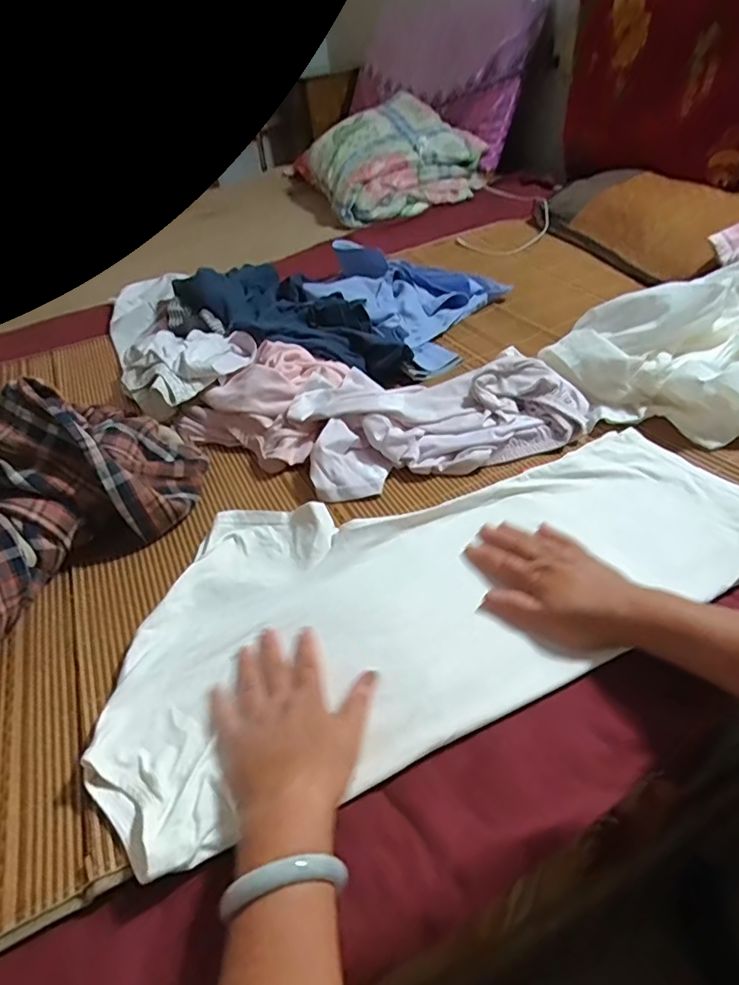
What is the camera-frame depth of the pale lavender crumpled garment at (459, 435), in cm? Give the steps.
Edge pixels: (308, 466), (587, 399)
Actual span across the view ≈ 38.3 cm
Span in pixels = √((587 − 308)² + (466 − 399)²) = 287 px
Focal length ≈ 550 px
Distance = focal length × actual span ÷ span in pixels = 550 × 38.3 ÷ 287 = 73.4 cm
